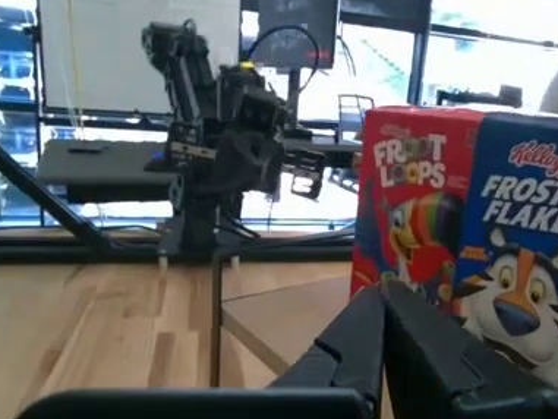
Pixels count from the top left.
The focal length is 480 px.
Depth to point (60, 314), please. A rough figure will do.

The camera is 59 centimeters from point (60, 314).

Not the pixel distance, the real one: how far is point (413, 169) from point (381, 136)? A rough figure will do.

Looks like 3 centimeters.

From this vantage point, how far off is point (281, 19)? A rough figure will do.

The camera is 144 centimeters from point (281, 19).

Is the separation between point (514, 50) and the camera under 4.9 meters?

yes

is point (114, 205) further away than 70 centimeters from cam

yes

